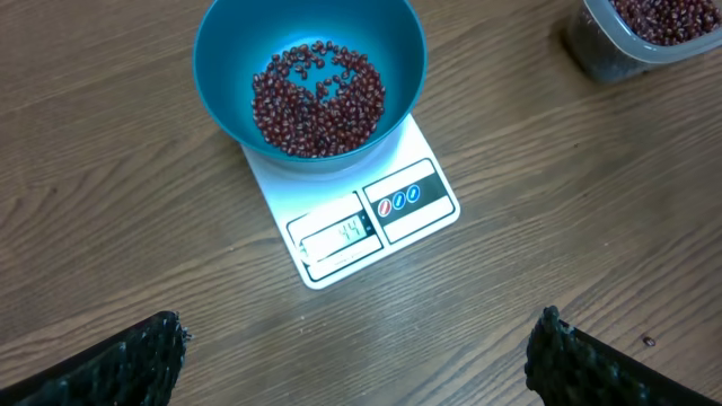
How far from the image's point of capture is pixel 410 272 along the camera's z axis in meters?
0.328

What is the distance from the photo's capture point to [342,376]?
0.305m

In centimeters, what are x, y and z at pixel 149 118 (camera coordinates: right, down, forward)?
(-20.7, -8.3, 35.3)

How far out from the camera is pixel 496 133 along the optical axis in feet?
1.197

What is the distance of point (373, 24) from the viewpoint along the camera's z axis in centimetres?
31.0

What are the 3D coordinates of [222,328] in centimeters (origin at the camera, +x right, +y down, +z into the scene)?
(-11.9, 10.6, 31.0)

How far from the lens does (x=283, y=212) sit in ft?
1.032

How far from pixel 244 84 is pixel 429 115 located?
177 millimetres

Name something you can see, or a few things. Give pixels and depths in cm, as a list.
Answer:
- bowl [227,79]: 29.2 cm

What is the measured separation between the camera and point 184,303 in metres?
0.313

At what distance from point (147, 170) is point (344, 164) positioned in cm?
19.3

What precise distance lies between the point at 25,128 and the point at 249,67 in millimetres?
231

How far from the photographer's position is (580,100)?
0.378m

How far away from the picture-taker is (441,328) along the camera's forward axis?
31.8 cm

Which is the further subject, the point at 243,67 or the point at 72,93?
the point at 72,93

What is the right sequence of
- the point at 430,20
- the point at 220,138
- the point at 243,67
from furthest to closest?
the point at 430,20 → the point at 220,138 → the point at 243,67

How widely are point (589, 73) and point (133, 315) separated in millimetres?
492

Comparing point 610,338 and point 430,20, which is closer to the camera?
point 610,338
